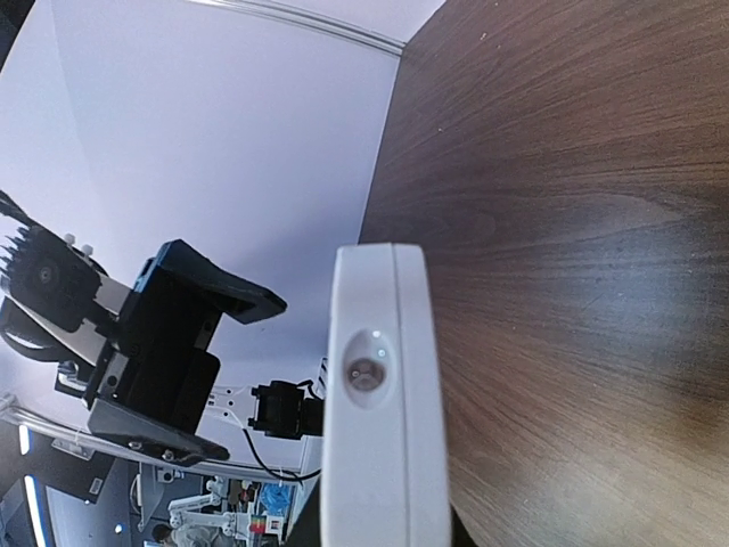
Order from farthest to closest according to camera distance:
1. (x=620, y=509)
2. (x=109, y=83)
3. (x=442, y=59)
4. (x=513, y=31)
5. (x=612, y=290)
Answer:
(x=109, y=83) > (x=442, y=59) > (x=513, y=31) > (x=612, y=290) > (x=620, y=509)

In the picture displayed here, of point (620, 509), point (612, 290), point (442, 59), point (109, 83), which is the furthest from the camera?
point (109, 83)

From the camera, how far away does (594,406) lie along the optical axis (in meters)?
0.194

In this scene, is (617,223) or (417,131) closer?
(617,223)

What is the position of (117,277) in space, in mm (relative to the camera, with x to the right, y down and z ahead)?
(-510, 13, 668)

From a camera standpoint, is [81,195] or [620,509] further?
[81,195]

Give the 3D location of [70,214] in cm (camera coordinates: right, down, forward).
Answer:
(-62.0, -11.7, 62.7)

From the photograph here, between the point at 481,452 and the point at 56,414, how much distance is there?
2.901 feet

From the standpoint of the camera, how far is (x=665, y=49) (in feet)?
0.556

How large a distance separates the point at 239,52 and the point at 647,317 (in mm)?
848

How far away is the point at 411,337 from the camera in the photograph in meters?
0.054

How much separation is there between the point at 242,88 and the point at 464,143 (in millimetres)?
534

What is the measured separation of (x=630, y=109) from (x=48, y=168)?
0.950 m

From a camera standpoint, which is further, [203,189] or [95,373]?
[203,189]

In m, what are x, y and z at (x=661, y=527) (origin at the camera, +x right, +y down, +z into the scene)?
(0.146, 0.128, 0.125)

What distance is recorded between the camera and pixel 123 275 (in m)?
0.672

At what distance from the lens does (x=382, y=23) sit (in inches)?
28.51

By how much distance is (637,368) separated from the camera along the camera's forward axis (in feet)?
0.567

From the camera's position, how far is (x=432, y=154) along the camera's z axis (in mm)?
499

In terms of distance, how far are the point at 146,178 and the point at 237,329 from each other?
1.192ft

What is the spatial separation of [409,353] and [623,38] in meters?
0.298

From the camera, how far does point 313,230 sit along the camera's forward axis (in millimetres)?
782

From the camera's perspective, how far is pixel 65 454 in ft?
2.229
